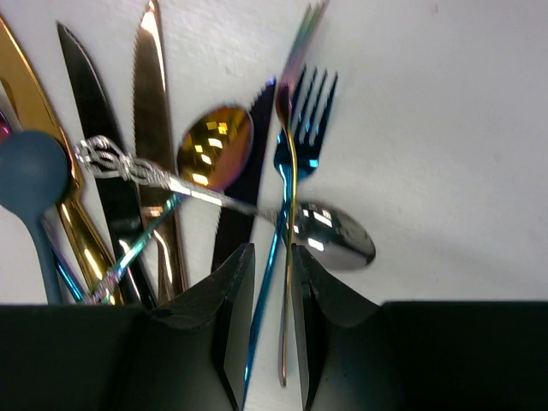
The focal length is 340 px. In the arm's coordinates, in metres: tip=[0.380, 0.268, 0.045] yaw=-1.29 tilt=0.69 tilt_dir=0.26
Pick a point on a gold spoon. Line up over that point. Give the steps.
Gold spoon: at (214, 145)
Going straight down, the gripper lands at: (271, 229)
Gap right in the image ≈ -0.028 m
Gap up in the image ≈ 0.047 m
Image right, in the arm's axes = (cos(yaw), sin(yaw)) = (cos(-1.29), sin(-1.29)) = (0.277, -0.961)
Image up, in the arm's axes = (-sin(yaw), cos(yaw)) = (0.961, 0.277)
Move = gap right × image right + gap up × image up = -0.028 × (0.277, -0.961) + 0.047 × (0.961, 0.277) = (0.037, 0.040) m
New position = tip + move = (0.380, 0.268) + (0.037, 0.040) = (0.417, 0.308) m
Length of the move = √(0.037² + 0.040²) = 0.054 m
Lined up already (within 0.02 m)? 0.054 ≥ 0.02, so no
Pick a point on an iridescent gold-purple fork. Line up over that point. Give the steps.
Iridescent gold-purple fork: at (294, 181)
Going straight down, the gripper lands at: (271, 229)
Gap right in the image ≈ 0.012 m
Gap up in the image ≈ 0.027 m
Image right, in the arm's axes = (cos(yaw), sin(yaw)) = (cos(-1.29), sin(-1.29)) = (0.277, -0.961)
Image up, in the arm's axes = (-sin(yaw), cos(yaw)) = (0.961, 0.277)
Move = gap right × image right + gap up × image up = 0.012 × (0.277, -0.961) + 0.027 × (0.961, 0.277) = (0.029, -0.004) m
New position = tip + move = (0.380, 0.268) + (0.029, -0.004) = (0.409, 0.264) m
Length of the move = √(0.029² + (-0.004)²) = 0.029 m
Lined up already (within 0.02 m)? 0.029 ≥ 0.02, so no
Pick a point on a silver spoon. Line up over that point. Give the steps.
Silver spoon: at (330, 235)
Going straight down, the gripper lands at: (271, 229)
Gap right in the image ≈ 0.031 m
Gap up in the image ≈ -0.002 m
Image right, in the arm's axes = (cos(yaw), sin(yaw)) = (cos(-1.29), sin(-1.29)) = (0.277, -0.961)
Image up, in the arm's axes = (-sin(yaw), cos(yaw)) = (0.961, 0.277)
Move = gap right × image right + gap up × image up = 0.031 × (0.277, -0.961) + (-0.002) × (0.961, 0.277) = (0.007, -0.030) m
New position = tip + move = (0.380, 0.268) + (0.007, -0.030) = (0.387, 0.238) m
Length of the move = √(0.007² + (-0.030)²) = 0.031 m
Lined up already (within 0.02 m)? 0.031 ≥ 0.02, so no
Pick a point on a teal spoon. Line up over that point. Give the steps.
Teal spoon: at (29, 166)
Going straight down, the gripper lands at: (271, 229)
Gap right in the image ≈ -0.122 m
Gap up in the image ≈ 0.037 m
Image right, in the arm's axes = (cos(yaw), sin(yaw)) = (cos(-1.29), sin(-1.29)) = (0.277, -0.961)
Image up, in the arm's axes = (-sin(yaw), cos(yaw)) = (0.961, 0.277)
Move = gap right × image right + gap up × image up = -0.122 × (0.277, -0.961) + 0.037 × (0.961, 0.277) = (0.002, 0.127) m
New position = tip + move = (0.380, 0.268) + (0.002, 0.127) = (0.382, 0.395) m
Length of the move = √(0.002² + 0.127²) = 0.127 m
Lined up already (within 0.02 m)? 0.127 ≥ 0.02, so no
